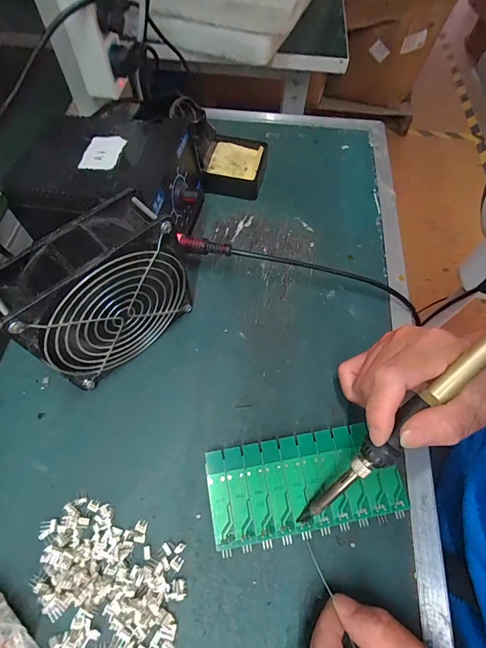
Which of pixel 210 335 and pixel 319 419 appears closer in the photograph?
pixel 319 419

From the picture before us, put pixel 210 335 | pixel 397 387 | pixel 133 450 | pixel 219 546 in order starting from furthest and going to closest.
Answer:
pixel 210 335 > pixel 133 450 > pixel 219 546 > pixel 397 387

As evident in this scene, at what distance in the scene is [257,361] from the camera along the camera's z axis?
0.306 m

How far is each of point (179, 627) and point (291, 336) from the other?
0.224m

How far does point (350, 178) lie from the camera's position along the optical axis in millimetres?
411

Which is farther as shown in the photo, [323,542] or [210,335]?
[210,335]

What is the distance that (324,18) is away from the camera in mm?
623

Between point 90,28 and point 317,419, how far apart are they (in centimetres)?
44.5

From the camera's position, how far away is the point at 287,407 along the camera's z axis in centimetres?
28.6

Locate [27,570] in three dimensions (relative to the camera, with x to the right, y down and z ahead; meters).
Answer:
(-0.142, 0.163, 0.227)

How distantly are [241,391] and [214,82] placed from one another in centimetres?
61.0

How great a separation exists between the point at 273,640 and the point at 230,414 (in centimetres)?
14.4

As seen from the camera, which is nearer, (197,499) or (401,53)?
(197,499)

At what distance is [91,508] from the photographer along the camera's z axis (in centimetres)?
24.5

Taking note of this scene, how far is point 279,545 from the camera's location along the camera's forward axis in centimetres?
23.9

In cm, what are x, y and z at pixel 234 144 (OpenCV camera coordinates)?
(-1.1, -21.1, 40.2)

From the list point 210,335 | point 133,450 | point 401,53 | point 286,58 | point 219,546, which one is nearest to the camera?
point 219,546

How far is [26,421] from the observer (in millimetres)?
276

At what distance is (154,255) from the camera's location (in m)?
0.230

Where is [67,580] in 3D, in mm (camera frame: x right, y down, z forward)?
(-113, 165, 220)

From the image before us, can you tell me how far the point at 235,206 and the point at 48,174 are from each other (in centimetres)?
18.4

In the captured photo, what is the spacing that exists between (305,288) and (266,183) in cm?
14.5

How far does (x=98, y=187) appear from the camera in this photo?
0.279 metres
